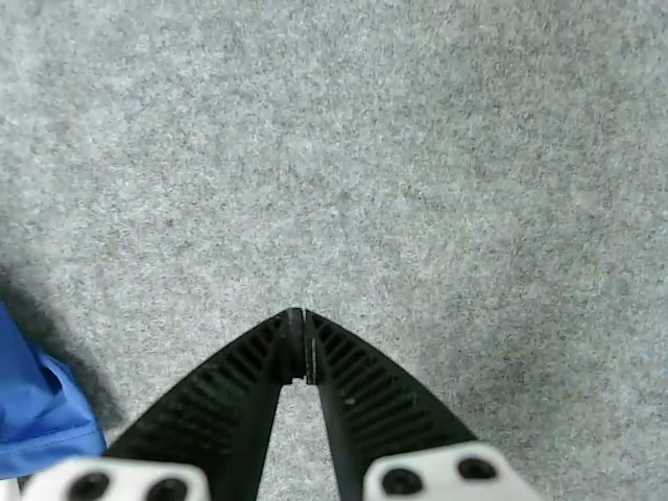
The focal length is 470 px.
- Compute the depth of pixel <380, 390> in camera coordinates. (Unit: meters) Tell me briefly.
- Relative to the camera, pixel <380, 390> sits at a depth of 0.096m.
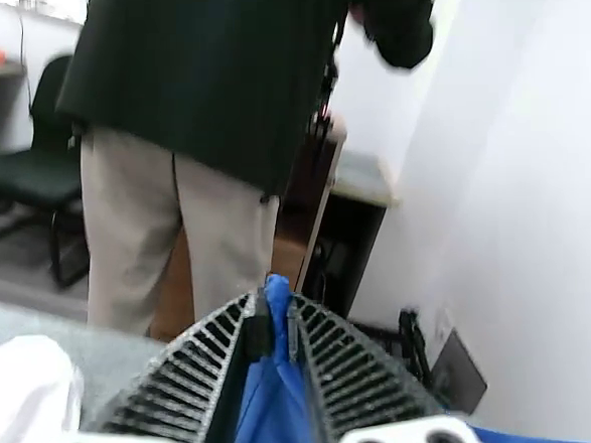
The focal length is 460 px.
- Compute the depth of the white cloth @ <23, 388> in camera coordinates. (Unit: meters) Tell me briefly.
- Relative to the camera, the white cloth @ <23, 388> sits at a depth of 0.509m.
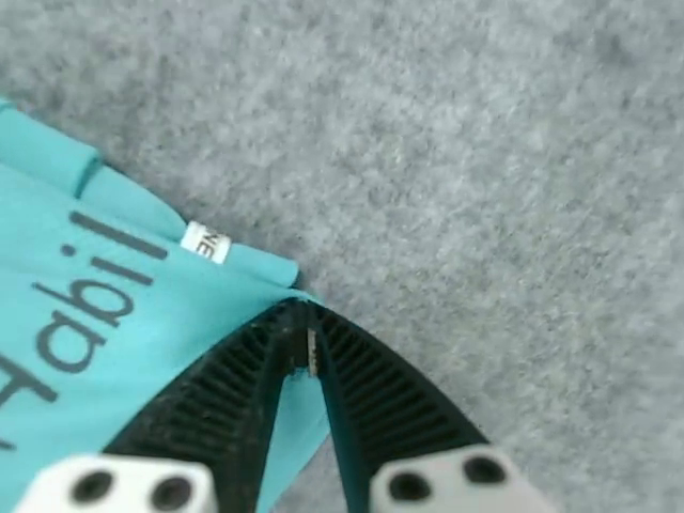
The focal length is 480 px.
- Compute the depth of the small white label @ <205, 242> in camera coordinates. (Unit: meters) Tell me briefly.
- Relative to the camera, the small white label @ <205, 242> sits at a depth of 0.121m.
